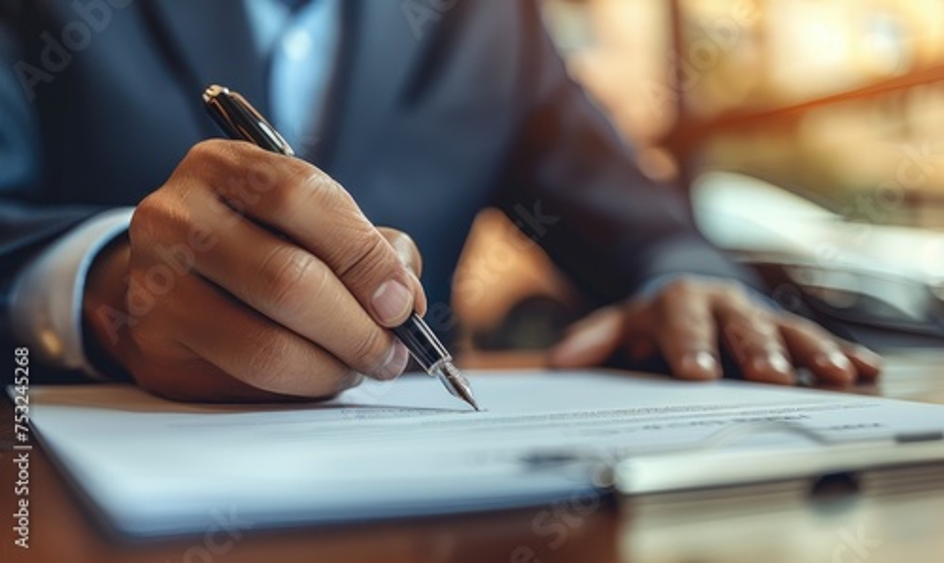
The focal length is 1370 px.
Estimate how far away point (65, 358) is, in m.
0.502
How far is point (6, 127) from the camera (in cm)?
58.9
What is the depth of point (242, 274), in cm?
41.3
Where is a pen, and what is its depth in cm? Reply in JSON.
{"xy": [272, 142], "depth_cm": 43.5}
